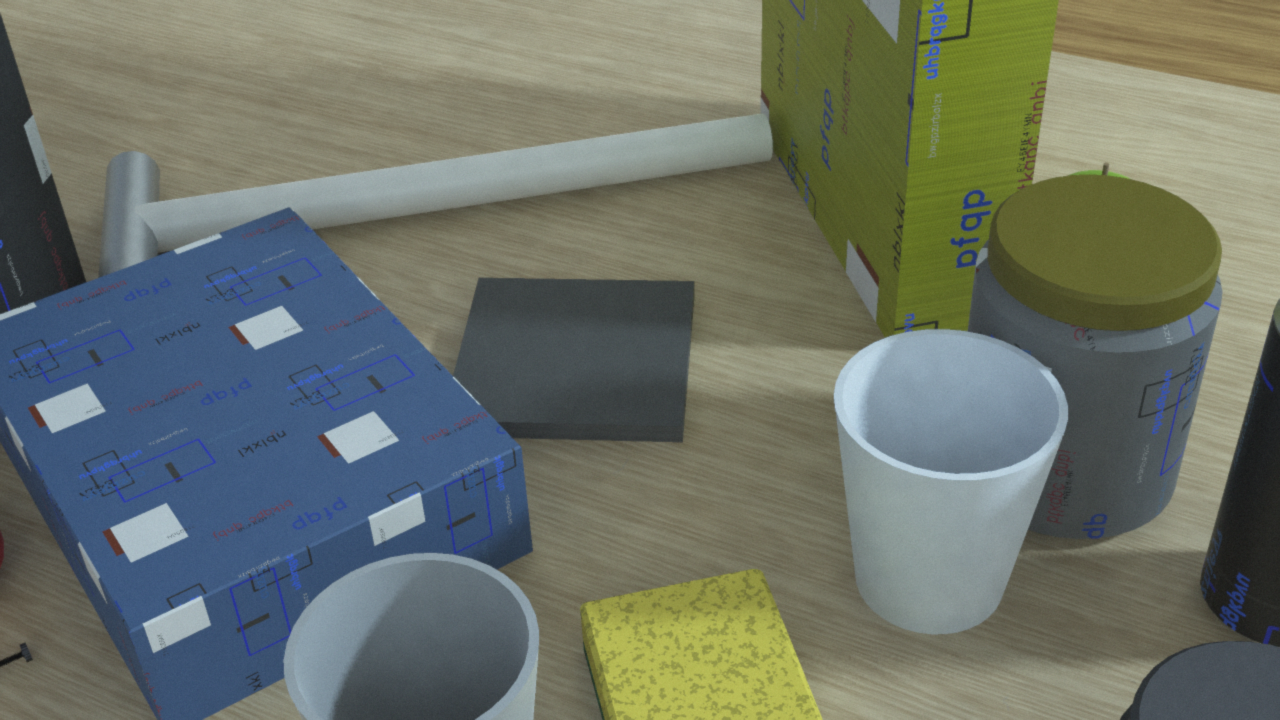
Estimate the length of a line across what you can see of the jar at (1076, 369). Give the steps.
True size ≈ 13.8 cm
Endpoints: (1037, 531), (1124, 178)
Apparent size = √((1124 - 1037)² + (531 - 178)²) = 364 px
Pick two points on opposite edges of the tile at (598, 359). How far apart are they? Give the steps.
True size ≈ 10.2 cm
Endpoints: (458, 356), (688, 361)
Apparent size = √((688 - 458)² + (361 - 356)²) = 230 px
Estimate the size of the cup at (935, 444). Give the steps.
True size ≈ 10.9 cm
Endpoints: (873, 610), (977, 334)
Apparent size = √((977 - 873)² + (610 - 334)²) = 295 px
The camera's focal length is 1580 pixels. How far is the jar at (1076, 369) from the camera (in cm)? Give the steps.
Depth = focal length × true size / apparent size = 1580 × 13.8 / 364 = 59.9 cm
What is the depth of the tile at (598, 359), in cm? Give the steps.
Depth = focal length × true size / apparent size = 1580 × 10.2 / 230 = 70.1 cm
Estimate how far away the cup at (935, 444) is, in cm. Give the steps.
Depth = focal length × true size / apparent size = 1580 × 10.9 / 295 = 58.4 cm
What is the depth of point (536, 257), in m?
0.773
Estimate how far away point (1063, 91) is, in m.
0.879
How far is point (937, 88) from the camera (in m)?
0.625
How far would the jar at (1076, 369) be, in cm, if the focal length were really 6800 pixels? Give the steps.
Depth = focal length × true size / apparent size = 6800 × 13.8 / 364 = 257.8 cm
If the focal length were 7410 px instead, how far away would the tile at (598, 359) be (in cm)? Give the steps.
Depth = focal length × true size / apparent size = 7410 × 10.2 / 230 = 328.6 cm
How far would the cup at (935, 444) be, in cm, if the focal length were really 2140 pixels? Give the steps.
Depth = focal length × true size / apparent size = 2140 × 10.9 / 295 = 79.1 cm
